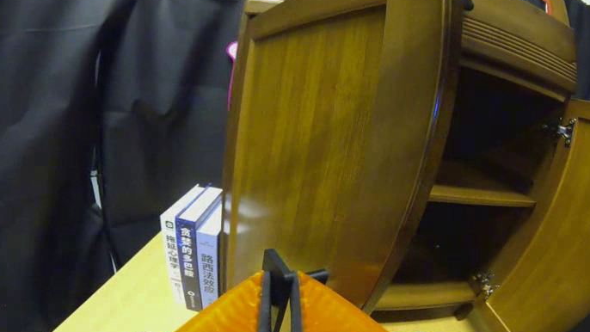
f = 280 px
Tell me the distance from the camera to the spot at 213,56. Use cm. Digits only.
62.0
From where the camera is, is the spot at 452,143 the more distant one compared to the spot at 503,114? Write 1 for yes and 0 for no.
1
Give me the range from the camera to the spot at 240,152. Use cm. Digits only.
33.0
